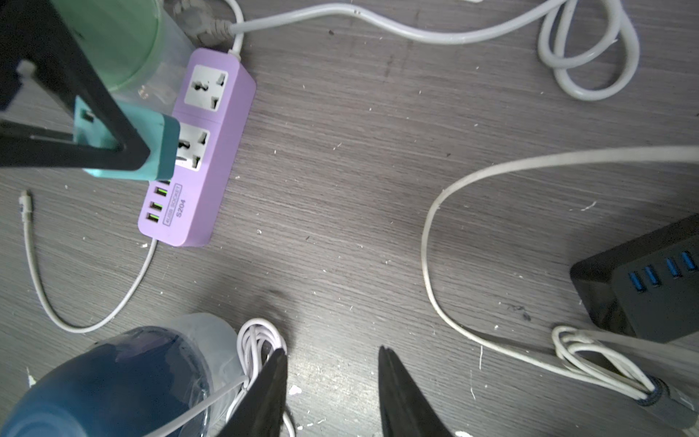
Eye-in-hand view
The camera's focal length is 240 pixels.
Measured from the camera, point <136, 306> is 24 centimetres away.
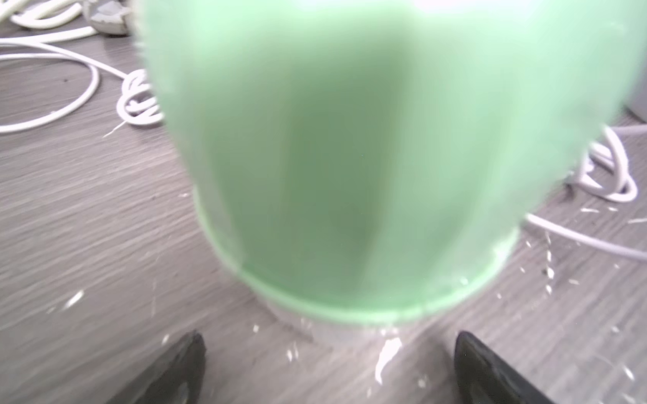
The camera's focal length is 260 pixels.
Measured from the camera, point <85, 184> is 14 centimetres away.
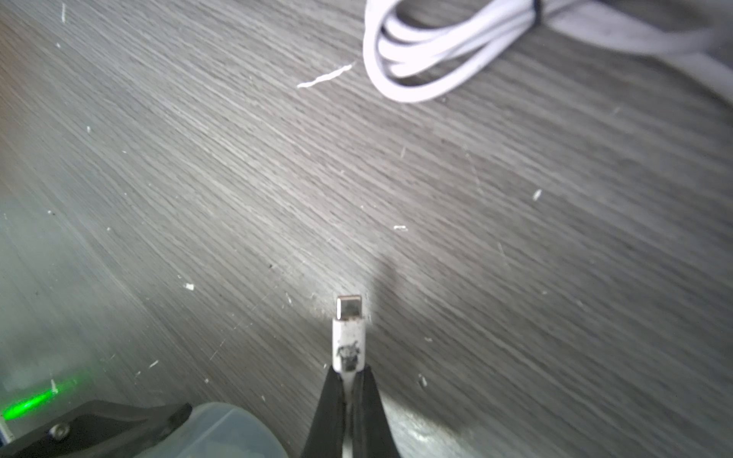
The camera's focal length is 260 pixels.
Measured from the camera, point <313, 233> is 11 centimetres away.
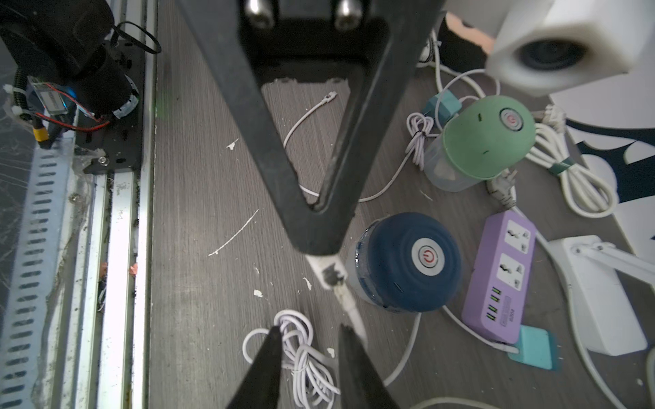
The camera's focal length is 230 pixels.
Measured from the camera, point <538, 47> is 8 centimetres away.
